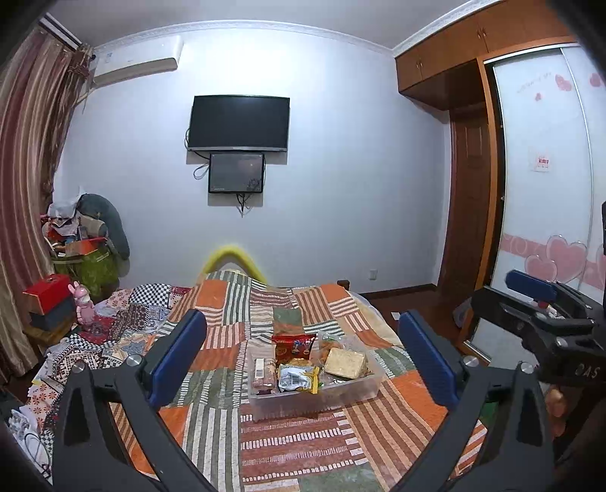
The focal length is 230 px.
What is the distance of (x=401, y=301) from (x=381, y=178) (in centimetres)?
118.5

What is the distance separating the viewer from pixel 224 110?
139.0 cm

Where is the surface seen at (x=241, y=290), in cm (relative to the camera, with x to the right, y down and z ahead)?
(-26.6, 19.5, 95.8)

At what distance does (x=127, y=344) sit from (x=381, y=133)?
2.246 meters

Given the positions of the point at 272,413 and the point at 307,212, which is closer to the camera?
the point at 272,413

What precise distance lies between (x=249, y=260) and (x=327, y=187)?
834mm

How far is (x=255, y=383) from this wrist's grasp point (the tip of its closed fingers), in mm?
299

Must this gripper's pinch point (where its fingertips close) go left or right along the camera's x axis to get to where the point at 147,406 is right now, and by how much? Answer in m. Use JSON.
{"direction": "left", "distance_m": 0.048}

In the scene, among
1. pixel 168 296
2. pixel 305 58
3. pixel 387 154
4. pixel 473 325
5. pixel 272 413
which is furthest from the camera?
pixel 387 154

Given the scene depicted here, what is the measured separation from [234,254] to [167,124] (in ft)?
3.761

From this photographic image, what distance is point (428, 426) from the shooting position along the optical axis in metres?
0.265

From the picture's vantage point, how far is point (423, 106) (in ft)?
6.052

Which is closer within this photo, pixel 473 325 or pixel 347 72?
pixel 473 325

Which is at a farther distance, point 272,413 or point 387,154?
point 387,154

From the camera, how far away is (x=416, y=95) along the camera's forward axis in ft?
5.606

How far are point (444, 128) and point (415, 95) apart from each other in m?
0.547

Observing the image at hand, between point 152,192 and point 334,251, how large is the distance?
5.042 feet

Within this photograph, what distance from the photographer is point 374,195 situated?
191.1 cm

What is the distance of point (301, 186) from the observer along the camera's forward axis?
1.735 meters

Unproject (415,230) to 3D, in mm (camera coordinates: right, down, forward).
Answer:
(1103, -140, 2117)

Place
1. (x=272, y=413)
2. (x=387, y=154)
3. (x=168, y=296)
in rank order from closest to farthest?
(x=272, y=413), (x=168, y=296), (x=387, y=154)

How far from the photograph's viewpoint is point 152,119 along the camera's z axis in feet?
4.282

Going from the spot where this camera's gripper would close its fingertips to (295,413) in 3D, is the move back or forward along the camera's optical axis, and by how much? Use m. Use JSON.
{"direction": "forward", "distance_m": 0.216}

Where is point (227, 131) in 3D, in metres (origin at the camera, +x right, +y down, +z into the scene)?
(-0.537, -0.791, 1.433)

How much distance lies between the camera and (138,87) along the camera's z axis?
1.187 metres

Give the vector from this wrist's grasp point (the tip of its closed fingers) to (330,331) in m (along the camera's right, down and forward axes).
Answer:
(0.092, 0.259, 0.617)

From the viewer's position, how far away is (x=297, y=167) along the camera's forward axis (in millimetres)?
1693
